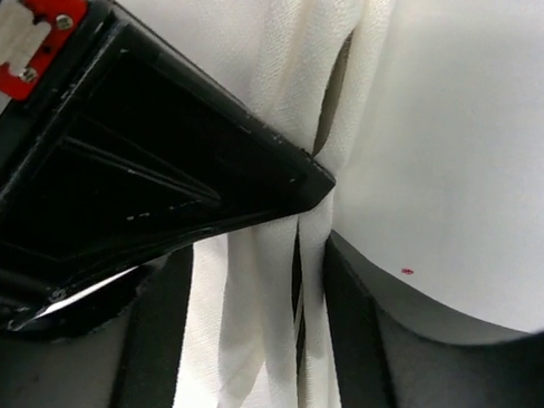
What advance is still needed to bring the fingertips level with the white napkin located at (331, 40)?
I'd say 23 mm.
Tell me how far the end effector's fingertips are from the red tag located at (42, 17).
The gap is 100 mm.
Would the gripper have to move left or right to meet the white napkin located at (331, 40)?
Right, I think.
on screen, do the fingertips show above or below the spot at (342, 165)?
The fingertips appear below the spot at (342, 165) in the 2D image.
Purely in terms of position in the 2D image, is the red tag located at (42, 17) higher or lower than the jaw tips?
In the 2D image, the red tag located at (42, 17) appears higher than the jaw tips.
